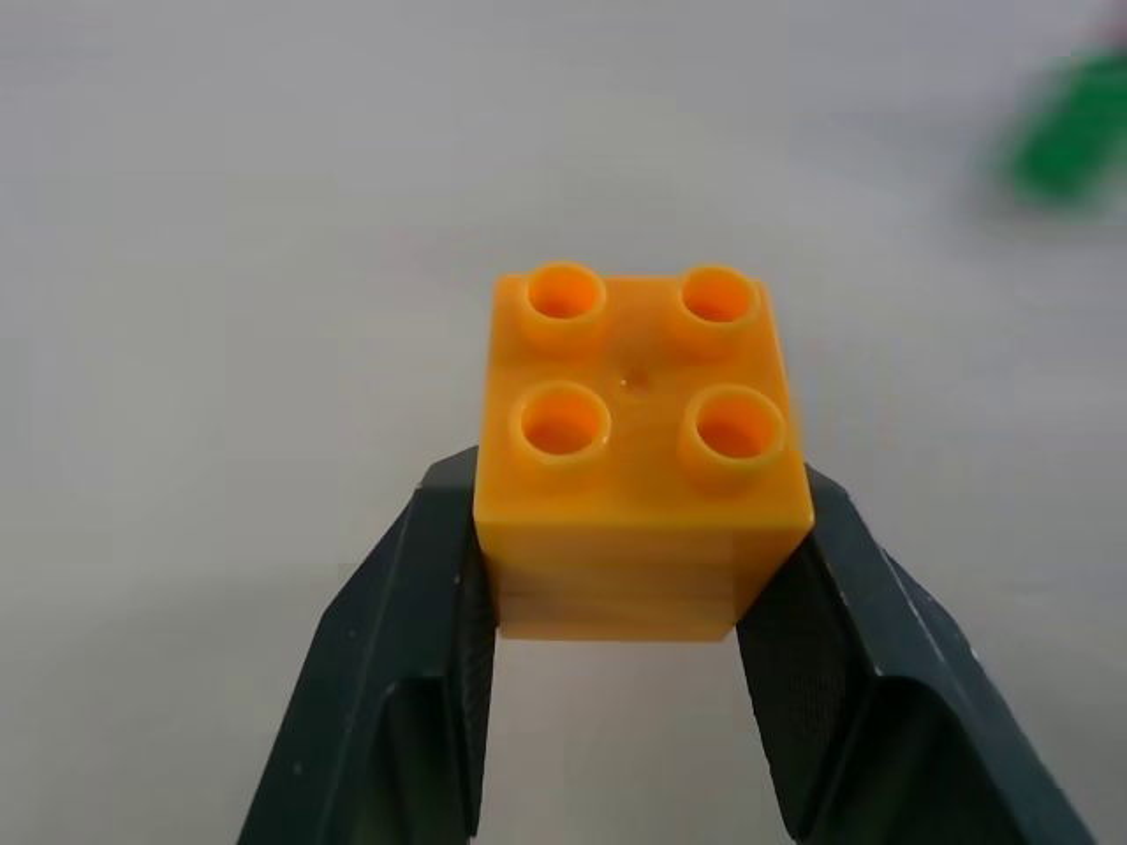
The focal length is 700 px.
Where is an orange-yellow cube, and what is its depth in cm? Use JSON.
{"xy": [643, 493], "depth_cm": 6.9}
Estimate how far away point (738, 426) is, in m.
0.072
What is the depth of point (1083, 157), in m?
0.217
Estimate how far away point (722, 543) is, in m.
0.069
